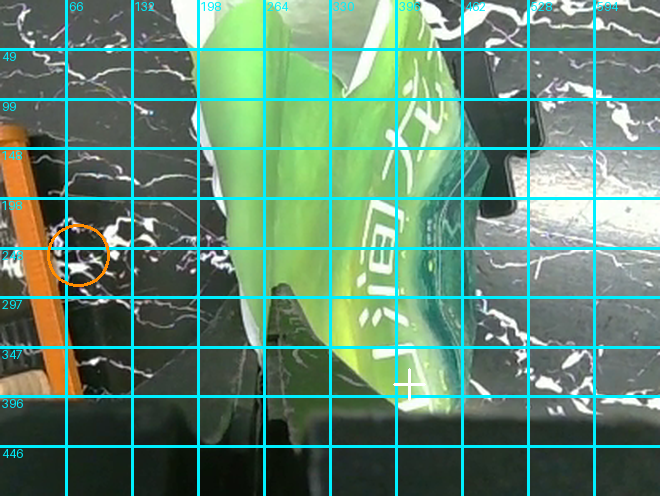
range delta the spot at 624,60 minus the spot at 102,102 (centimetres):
-6.3
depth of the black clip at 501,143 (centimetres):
39.6
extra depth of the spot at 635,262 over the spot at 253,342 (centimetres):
28.3
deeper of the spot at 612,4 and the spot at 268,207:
spot at 612,4
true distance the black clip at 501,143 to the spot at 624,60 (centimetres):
8.4
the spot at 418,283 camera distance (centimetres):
25.1
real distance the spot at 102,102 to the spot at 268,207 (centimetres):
38.1
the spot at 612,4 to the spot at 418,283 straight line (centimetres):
24.7
